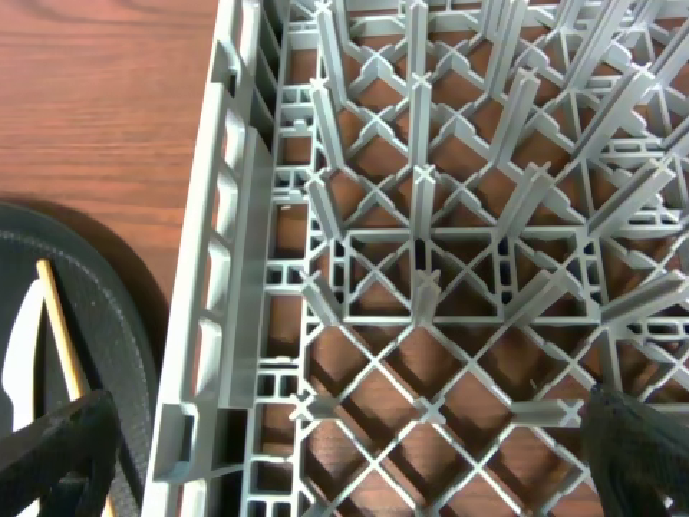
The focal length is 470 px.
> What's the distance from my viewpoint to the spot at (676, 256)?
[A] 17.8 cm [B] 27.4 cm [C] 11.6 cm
[B]
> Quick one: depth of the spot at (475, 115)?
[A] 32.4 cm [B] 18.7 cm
[A]
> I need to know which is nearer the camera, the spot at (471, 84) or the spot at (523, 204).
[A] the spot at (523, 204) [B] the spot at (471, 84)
[A]
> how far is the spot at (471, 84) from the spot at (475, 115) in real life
2.7 cm
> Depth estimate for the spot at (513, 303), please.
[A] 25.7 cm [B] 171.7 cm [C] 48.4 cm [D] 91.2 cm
[A]
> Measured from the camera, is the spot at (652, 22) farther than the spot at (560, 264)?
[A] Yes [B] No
[A]
